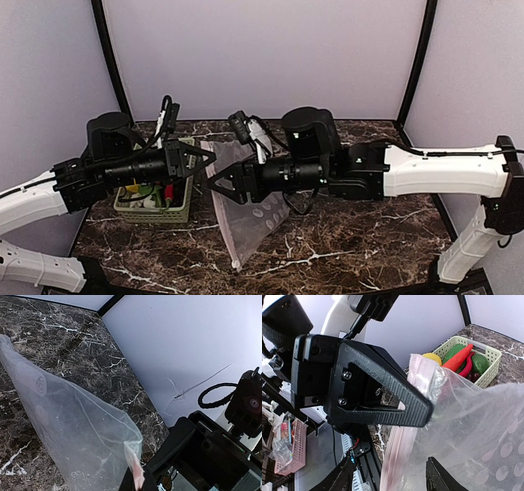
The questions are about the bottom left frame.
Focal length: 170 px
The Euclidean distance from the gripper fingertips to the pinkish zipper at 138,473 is 0.02 meters.
